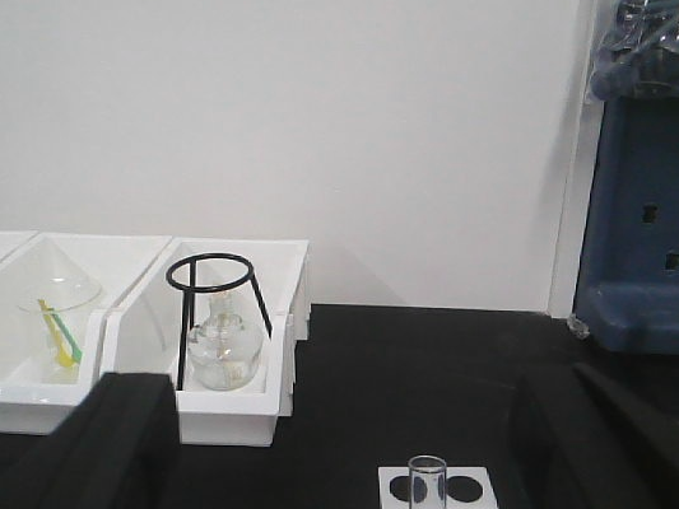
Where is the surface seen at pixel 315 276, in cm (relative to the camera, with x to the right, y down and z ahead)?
(-3.1, 2.9, 80.2)

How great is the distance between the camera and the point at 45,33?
2.312 ft

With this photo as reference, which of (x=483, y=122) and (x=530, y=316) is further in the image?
(x=530, y=316)

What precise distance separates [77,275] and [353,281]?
32.9cm

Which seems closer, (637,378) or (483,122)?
(637,378)

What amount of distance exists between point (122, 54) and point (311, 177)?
0.821 feet

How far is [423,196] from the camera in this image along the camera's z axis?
29.34 inches

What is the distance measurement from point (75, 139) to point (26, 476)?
0.743 meters

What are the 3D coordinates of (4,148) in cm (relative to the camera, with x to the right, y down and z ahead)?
(-40.1, -12.8, 76.3)

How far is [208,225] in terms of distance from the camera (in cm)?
78.4

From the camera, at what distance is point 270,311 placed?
2.188 feet

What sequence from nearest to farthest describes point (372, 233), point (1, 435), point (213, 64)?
point (1, 435) → point (213, 64) → point (372, 233)

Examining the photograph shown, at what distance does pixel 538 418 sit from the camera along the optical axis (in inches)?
3.85

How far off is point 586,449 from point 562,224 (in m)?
0.692

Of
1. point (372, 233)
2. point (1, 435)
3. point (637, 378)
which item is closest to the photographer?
point (1, 435)

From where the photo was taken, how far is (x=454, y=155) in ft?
2.370

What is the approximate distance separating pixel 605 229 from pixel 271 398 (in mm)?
427

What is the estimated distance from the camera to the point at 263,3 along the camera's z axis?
2.210 feet

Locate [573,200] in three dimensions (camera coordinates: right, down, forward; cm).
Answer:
(26.8, -6.2, 72.2)

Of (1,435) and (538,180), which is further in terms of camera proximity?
(538,180)

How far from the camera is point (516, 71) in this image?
26.75 inches

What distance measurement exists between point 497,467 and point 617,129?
1.225ft

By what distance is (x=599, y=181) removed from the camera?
695mm
